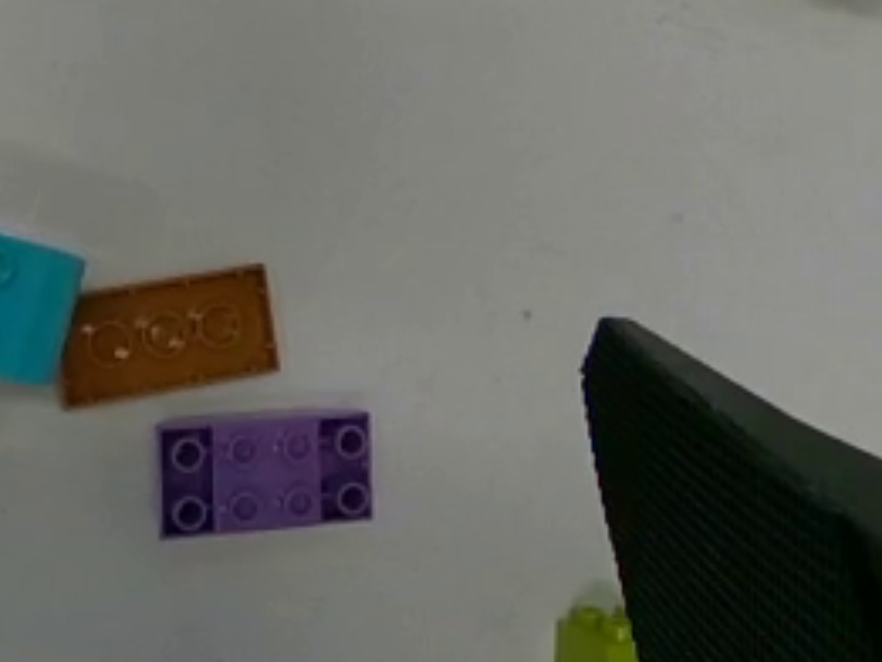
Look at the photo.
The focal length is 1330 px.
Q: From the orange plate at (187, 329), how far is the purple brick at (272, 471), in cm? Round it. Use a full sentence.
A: The straight-line distance between the orange plate at (187, 329) and the purple brick at (272, 471) is 5 cm.
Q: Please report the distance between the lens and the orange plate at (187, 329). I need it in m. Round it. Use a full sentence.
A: The orange plate at (187, 329) is at a depth of 0.38 m.
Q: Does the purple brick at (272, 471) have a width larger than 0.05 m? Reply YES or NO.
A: NO
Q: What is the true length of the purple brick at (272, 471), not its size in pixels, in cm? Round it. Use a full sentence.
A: The longest measurement of the purple brick at (272, 471) is around 6 cm.
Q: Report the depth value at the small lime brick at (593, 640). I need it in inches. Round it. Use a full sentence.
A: From the lens, the small lime brick at (593, 640) is about 16 in away.
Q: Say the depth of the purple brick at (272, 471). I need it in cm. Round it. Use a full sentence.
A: In this image, the depth of the purple brick at (272, 471) is roughly 37 cm.
